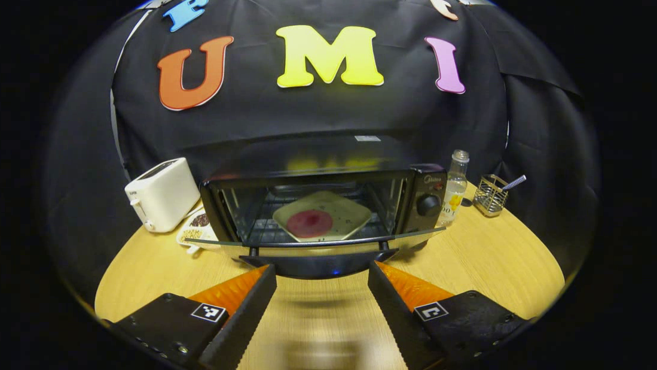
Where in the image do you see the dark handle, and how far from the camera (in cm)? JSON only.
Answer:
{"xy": [314, 265], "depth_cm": 14.4}

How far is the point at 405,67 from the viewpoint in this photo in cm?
47.4

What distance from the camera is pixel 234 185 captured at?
202 millimetres

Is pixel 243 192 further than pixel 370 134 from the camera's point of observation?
No

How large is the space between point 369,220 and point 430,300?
0.789ft

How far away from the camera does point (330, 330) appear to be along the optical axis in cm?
18.0

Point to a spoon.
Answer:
(515, 182)

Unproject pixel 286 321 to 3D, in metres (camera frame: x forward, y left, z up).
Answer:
(0.193, 0.056, -0.212)

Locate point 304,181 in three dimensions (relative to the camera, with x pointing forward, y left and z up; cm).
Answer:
(20.2, 2.5, 0.5)

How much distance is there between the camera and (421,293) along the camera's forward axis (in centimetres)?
8.7

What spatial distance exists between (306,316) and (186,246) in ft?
1.006

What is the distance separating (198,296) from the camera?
0.248 feet

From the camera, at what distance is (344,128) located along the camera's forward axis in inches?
21.05

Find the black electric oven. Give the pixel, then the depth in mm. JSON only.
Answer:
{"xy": [422, 192], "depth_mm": 217}

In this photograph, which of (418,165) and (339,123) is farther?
(339,123)

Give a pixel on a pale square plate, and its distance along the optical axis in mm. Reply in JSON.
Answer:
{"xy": [350, 214], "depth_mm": 331}

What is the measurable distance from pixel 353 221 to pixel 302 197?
0.123m

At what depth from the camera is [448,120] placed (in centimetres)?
55.6

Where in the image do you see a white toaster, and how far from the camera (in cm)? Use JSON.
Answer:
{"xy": [162, 194], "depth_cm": 31.6}

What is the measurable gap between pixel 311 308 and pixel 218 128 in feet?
1.835

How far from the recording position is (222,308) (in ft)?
0.213

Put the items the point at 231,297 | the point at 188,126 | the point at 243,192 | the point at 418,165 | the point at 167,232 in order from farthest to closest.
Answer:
the point at 188,126 → the point at 167,232 → the point at 243,192 → the point at 418,165 → the point at 231,297

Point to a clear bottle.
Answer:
(456, 186)
